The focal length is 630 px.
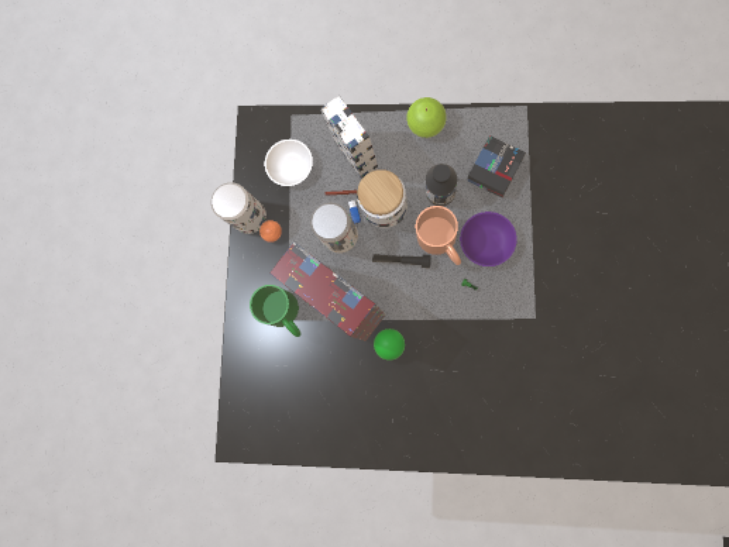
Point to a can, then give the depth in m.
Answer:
(239, 207), 1.062 m

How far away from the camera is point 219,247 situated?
207.1cm

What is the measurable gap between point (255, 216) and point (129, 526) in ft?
4.431

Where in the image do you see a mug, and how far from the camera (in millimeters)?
(274,306), 1152 millimeters

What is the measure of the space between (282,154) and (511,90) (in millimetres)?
1120

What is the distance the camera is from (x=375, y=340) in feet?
3.565

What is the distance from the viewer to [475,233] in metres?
1.130

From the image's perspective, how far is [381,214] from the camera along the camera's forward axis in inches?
41.77

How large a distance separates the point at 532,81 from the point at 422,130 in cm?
108.0

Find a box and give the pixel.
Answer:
[495,167]

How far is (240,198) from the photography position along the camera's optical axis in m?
1.065

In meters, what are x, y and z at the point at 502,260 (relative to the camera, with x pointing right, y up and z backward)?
(0.243, 0.024, -1.101)

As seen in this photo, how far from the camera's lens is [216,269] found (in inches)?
81.14

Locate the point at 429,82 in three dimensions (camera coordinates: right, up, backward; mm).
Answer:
(215, 633, -2071)

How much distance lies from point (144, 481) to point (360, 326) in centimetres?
137.9

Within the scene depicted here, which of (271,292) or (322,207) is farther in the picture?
(271,292)

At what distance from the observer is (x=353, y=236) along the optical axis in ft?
3.621

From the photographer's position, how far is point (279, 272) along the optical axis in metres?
0.951

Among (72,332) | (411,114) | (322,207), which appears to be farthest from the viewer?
(72,332)
